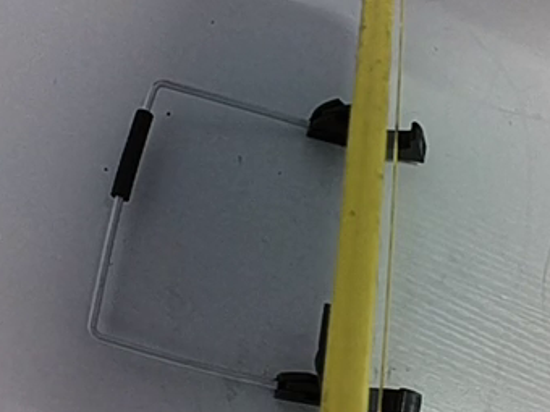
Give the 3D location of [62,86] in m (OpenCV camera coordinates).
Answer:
(-0.138, -0.075, 0.332)

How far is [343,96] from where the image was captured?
1.176 feet

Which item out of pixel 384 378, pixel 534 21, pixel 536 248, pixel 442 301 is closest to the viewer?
pixel 384 378

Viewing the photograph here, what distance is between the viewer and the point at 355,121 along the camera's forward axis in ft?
0.27

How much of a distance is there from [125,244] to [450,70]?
25.9cm

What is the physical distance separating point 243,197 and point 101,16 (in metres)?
0.17

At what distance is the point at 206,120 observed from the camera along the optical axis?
1.100ft

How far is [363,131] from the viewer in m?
0.08

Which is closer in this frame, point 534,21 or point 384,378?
point 384,378

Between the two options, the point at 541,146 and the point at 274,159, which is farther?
the point at 541,146

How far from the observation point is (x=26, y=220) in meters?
0.29

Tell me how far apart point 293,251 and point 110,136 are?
0.13 meters

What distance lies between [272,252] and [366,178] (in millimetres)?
230

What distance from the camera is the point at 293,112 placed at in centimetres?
34.7

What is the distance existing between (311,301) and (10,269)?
167 millimetres

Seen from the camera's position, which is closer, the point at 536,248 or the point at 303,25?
the point at 536,248

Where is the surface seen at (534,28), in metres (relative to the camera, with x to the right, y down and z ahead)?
(0.223, -0.156, 0.424)

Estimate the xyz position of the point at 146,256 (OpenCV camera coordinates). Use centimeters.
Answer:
(-7.0, 2.7, 29.4)

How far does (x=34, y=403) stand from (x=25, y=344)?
0.03m

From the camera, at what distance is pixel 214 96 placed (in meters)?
0.34

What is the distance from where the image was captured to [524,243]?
1.081 ft

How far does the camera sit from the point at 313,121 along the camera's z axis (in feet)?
1.11

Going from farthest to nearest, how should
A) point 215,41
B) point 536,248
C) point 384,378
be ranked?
1. point 215,41
2. point 536,248
3. point 384,378
